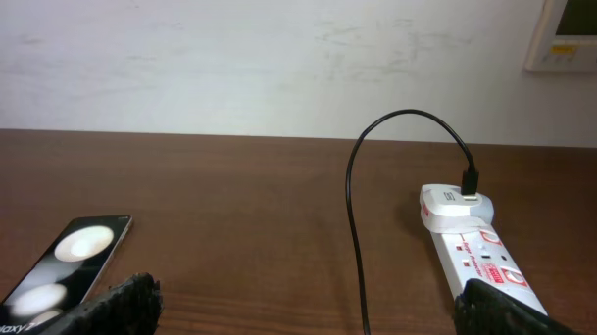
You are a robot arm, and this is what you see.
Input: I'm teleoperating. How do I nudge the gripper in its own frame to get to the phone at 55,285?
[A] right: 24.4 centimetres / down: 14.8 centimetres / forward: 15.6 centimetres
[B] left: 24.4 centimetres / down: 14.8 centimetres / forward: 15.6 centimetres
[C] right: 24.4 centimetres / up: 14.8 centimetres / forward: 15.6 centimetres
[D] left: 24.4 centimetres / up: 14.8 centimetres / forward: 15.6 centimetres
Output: [B] left: 24.4 centimetres / down: 14.8 centimetres / forward: 15.6 centimetres
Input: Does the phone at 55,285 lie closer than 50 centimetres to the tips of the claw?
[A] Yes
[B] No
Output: [A] Yes
